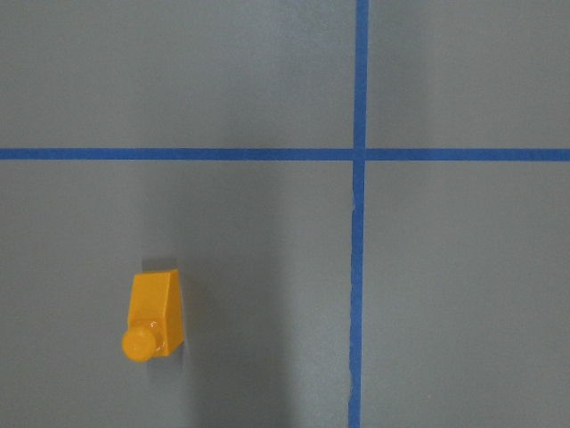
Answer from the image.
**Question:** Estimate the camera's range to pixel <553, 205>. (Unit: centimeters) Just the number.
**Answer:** 33

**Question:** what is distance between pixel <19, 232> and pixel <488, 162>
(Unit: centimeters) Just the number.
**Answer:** 41

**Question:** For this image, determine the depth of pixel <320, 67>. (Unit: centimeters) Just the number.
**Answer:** 34

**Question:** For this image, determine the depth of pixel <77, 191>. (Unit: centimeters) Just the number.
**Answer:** 36

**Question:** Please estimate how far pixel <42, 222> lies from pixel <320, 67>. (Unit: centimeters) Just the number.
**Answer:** 28

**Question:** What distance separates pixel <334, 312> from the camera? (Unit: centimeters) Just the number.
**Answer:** 35

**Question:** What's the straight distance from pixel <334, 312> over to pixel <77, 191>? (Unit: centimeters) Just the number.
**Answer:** 25

